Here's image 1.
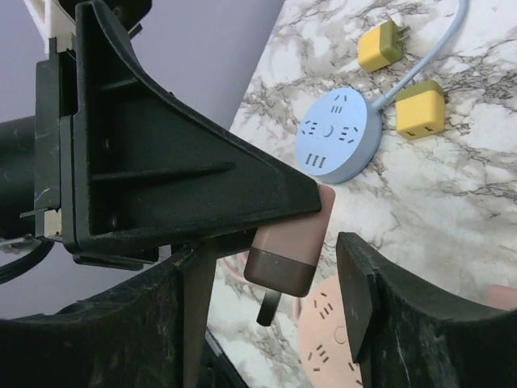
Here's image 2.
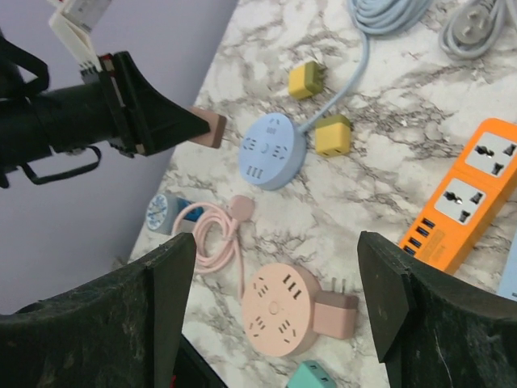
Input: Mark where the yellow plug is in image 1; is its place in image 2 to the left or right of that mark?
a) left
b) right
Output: a
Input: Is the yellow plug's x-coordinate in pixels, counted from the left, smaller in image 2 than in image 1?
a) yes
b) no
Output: a
